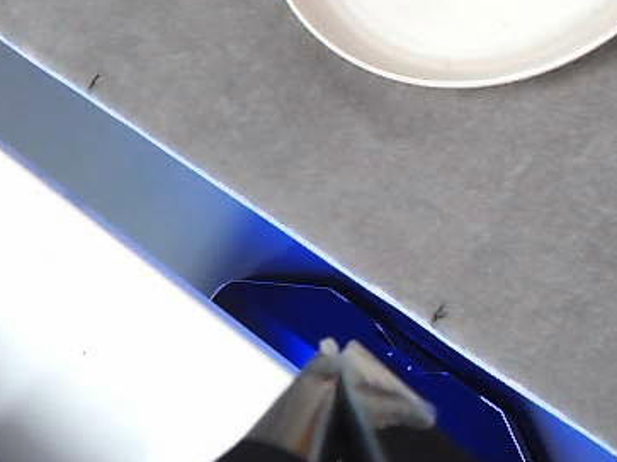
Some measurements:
Along the optical axis, what's the offset from the point at (361, 433) to the point at (107, 355)? I need it in m. Answer: about 0.278 metres
Range to the point at (383, 21)? I need it in m. Answer: about 0.359 metres
Given the point at (316, 350) and the point at (7, 311), return the one closer to the camera. Answer: the point at (7, 311)
Quick one: depth of the point at (378, 225)? I need it in m. Answer: about 0.346 metres
Is the point at (39, 175) nearer than 0.2 metres to the camera or not? Write 1 for yes and 0 for no. Answer: 0
